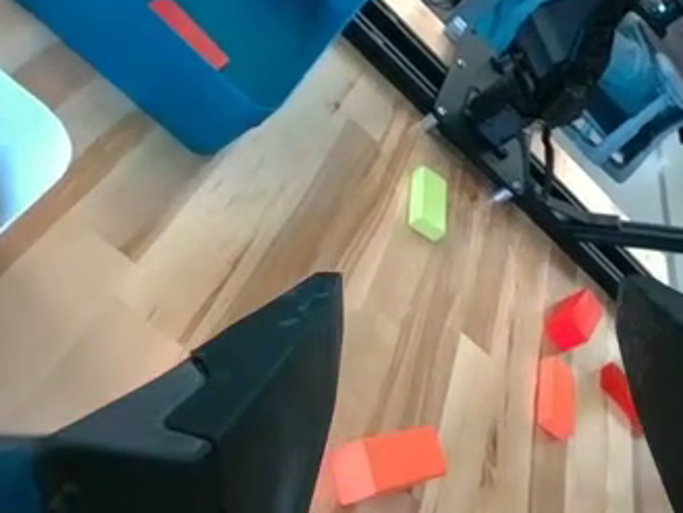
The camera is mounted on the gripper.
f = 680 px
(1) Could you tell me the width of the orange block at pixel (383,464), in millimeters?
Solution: about 28 millimeters
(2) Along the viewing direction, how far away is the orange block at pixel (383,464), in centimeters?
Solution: about 36.9 centimeters
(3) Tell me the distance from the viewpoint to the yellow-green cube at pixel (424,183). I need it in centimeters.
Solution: about 57.8 centimeters
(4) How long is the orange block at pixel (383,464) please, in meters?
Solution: about 0.066 meters
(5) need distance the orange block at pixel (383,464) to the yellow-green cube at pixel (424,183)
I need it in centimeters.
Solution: about 26.2 centimeters
